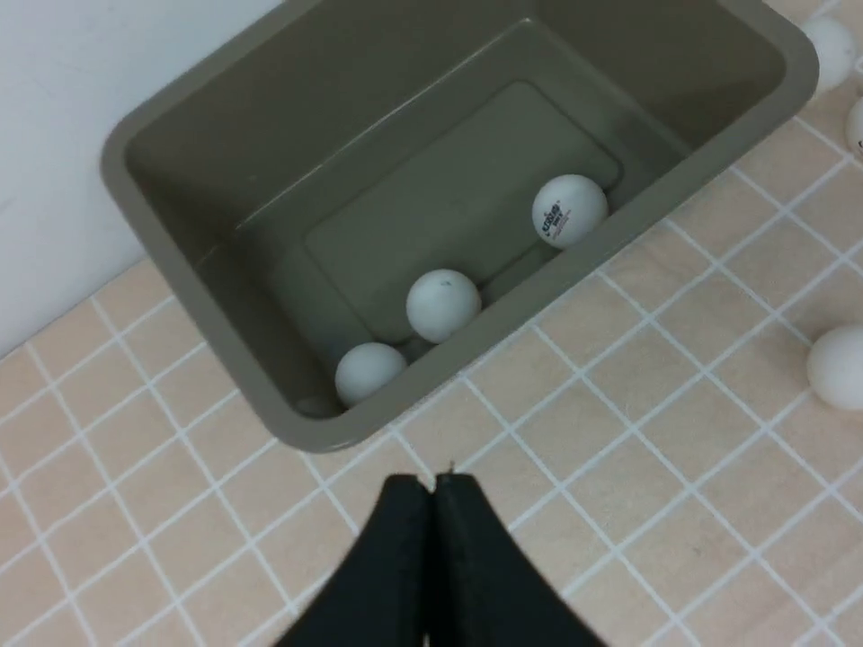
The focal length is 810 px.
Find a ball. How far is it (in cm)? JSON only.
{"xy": [855, 365], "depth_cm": 36.5}
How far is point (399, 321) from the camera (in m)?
0.46
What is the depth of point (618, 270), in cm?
44.2
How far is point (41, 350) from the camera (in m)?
0.50
